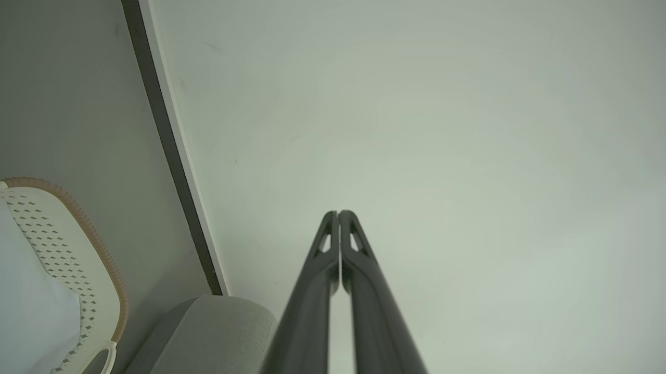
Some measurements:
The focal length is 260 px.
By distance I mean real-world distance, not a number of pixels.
Measure the spot at (235, 52) to the spot at (89, 161), straight line. Reply in plain English.
Answer:
The spot at (89, 161) lies at a distance from the spot at (235, 52) of about 381 mm.
Camera-to-spot at (122, 23) range? Reply in plain English.
Answer:
The z-distance from the camera to the spot at (122, 23) is 534 mm.
Do you think the spot at (235, 52) or the spot at (220, 142) is closer to the camera? Reply in plain English.
Answer:
Between the spot at (235, 52) and the spot at (220, 142), the lens is nearest to the spot at (235, 52).
Of the two, the spot at (558, 113) and the spot at (89, 161), which is closest to the camera? Reply in plain English.
Answer:
Between the spot at (558, 113) and the spot at (89, 161), the lens is nearest to the spot at (89, 161).
For this image, determine the depth of the spot at (144, 181). Reply in plain English.
Answer:
Relative to the camera, the spot at (144, 181) sits at a depth of 633 mm.
Say the depth of the spot at (89, 94). Reply in plain English.
Answer:
Seen from the camera, the spot at (89, 94) lies at a depth of 477 mm.
